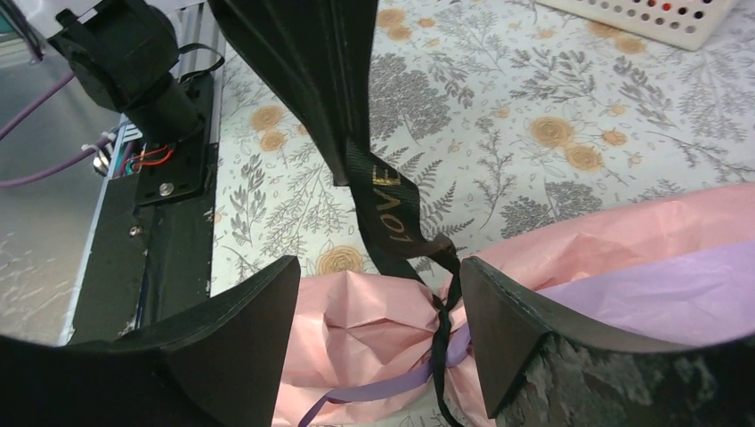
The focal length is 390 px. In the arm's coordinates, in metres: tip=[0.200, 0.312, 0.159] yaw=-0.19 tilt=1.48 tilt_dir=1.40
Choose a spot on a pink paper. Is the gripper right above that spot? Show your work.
Pink paper: at (365, 320)
Going straight down, the gripper lands at: (402, 338)
Gap right in the image ≈ -0.021 m
Gap up in the image ≈ 0.010 m
Image right, in the arm's axes = (cos(yaw), sin(yaw)) = (cos(-0.19), sin(-0.19)) = (0.982, -0.189)
Image up, in the arm's axes = (-sin(yaw), cos(yaw)) = (0.189, 0.982)
Move = gap right * image right + gap up * image up = -0.021 * (0.982, -0.189) + 0.010 * (0.189, 0.982) = (-0.019, 0.014) m
Target = tip + move = (0.200, 0.312) + (-0.019, 0.014) = (0.181, 0.326) m
Distance to move = sqrt((-0.019)^2 + 0.014^2) = 0.024 m
Lined up (within 0.02 m)? 0.024 >= 0.02, so no
